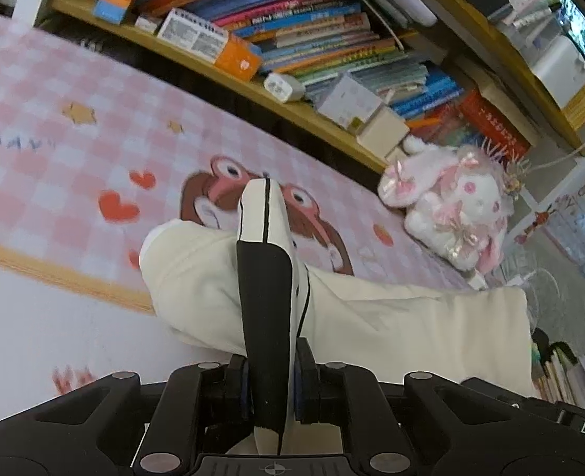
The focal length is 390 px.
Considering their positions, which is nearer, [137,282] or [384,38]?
[137,282]

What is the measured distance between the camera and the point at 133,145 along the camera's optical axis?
0.33m

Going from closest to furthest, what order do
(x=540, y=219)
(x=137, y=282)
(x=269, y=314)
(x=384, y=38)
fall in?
(x=269, y=314), (x=137, y=282), (x=384, y=38), (x=540, y=219)

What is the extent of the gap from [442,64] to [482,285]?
1.301ft

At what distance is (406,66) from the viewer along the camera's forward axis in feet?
1.84

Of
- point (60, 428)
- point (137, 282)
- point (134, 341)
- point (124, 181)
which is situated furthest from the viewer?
point (124, 181)

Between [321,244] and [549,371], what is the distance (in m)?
0.42

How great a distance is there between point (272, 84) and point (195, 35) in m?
0.13

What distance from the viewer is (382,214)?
1.855ft

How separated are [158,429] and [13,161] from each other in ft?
0.86

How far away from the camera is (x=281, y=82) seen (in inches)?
20.19

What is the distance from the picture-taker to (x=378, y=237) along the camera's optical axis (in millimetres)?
503

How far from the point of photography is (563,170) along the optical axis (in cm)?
63.4

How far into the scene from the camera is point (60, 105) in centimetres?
30.3

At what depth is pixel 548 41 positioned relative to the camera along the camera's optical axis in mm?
444

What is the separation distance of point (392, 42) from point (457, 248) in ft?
1.08

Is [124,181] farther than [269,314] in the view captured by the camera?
Yes

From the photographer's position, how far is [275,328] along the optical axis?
111mm

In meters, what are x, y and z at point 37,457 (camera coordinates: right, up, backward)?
(-0.044, -0.038, -0.049)

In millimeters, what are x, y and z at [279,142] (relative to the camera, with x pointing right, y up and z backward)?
(-17, 128, -517)

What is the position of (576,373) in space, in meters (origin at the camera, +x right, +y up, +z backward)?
(0.421, -0.193, -0.437)

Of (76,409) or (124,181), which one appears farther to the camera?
(124,181)

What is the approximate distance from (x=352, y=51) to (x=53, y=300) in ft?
1.71
